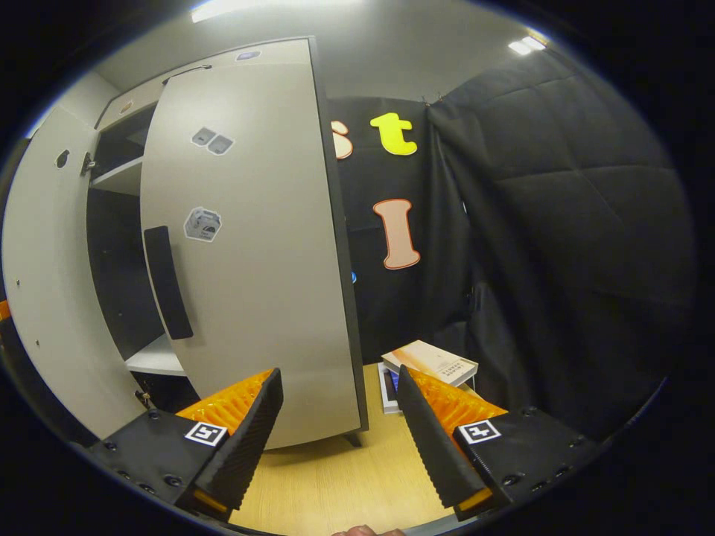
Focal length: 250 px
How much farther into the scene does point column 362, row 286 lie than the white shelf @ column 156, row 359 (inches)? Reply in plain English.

About 21.4 inches.

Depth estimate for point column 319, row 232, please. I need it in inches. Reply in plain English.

The camera is 11.1 inches from point column 319, row 232.

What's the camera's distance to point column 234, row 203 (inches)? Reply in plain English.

Approximately 9.1 inches.

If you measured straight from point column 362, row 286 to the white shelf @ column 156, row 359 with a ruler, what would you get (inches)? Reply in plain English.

roughly 28.1 inches

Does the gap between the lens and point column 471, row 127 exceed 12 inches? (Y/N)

Y

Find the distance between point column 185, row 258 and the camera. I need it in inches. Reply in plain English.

Maybe 8.2 inches.

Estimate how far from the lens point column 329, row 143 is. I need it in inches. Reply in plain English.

Approximately 10.7 inches.

